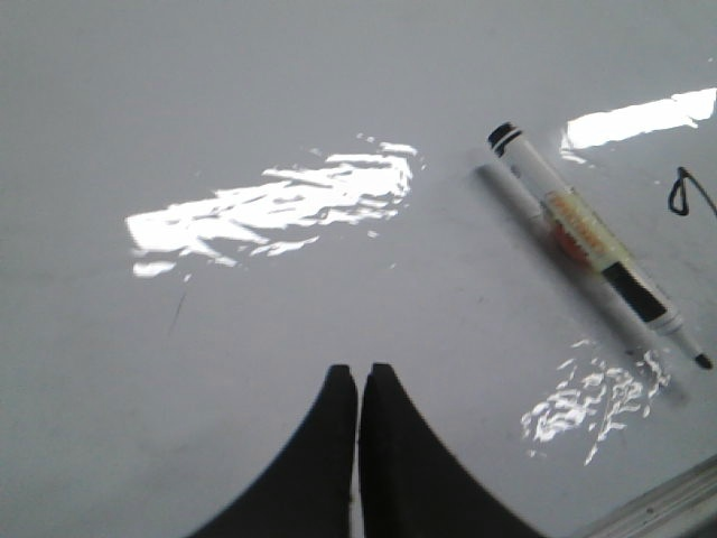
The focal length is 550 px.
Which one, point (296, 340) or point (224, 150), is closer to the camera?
point (296, 340)

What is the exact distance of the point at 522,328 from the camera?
249 mm

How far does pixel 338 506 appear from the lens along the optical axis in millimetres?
67

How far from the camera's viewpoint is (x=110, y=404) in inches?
7.66

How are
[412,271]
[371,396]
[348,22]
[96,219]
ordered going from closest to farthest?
[371,396] < [96,219] < [412,271] < [348,22]

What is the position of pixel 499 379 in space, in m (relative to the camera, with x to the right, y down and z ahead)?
(0.059, 0.056, 0.236)

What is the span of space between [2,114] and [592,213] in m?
0.256

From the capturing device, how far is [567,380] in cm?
24.4

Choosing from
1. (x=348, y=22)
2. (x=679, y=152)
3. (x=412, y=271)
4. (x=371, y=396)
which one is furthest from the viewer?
(x=679, y=152)

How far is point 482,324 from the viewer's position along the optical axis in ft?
0.803

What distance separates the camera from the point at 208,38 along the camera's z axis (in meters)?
0.273

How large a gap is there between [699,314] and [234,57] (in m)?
0.265

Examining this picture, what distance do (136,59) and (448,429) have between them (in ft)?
0.703

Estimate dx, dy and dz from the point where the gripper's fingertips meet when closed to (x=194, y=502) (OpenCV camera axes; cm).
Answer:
(-5.5, 5.3, 7.2)

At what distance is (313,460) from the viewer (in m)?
0.077

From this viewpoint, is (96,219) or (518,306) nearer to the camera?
(96,219)

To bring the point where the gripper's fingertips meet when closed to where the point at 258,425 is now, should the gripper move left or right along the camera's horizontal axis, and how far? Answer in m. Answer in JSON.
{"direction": "left", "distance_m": 0.037}

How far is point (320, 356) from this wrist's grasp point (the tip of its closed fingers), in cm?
10.6

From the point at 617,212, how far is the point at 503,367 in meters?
0.119

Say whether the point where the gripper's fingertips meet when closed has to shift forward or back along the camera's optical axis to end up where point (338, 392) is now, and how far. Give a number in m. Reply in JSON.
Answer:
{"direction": "back", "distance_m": 0.018}

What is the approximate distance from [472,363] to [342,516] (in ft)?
0.585

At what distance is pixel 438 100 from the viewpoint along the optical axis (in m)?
0.298

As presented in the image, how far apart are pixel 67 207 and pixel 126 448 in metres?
0.096

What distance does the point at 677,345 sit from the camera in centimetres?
26.9

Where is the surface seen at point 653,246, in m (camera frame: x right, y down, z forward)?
(0.155, 0.000, 0.294)

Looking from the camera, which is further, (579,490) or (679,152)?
(679,152)

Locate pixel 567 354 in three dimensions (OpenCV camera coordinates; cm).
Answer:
(9.3, 4.8, 24.9)
